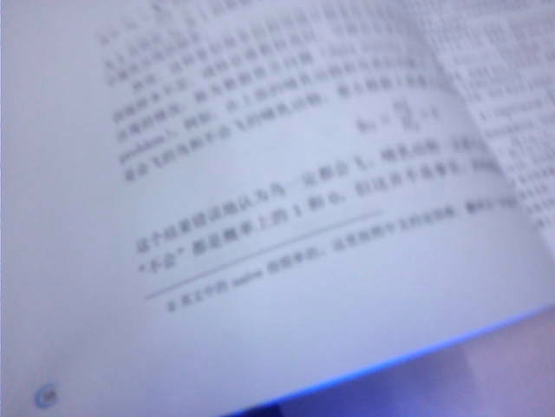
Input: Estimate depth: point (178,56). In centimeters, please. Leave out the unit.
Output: 9.5
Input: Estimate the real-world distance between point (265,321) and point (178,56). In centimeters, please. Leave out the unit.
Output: 6.6
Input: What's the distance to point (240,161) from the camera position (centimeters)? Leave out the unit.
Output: 8.2
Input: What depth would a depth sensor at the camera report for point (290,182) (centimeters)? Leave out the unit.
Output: 7.9
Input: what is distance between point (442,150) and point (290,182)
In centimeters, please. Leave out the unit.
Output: 3.4
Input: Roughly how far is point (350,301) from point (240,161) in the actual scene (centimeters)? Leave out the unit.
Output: 3.6
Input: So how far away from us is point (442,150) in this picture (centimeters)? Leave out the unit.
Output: 8.4
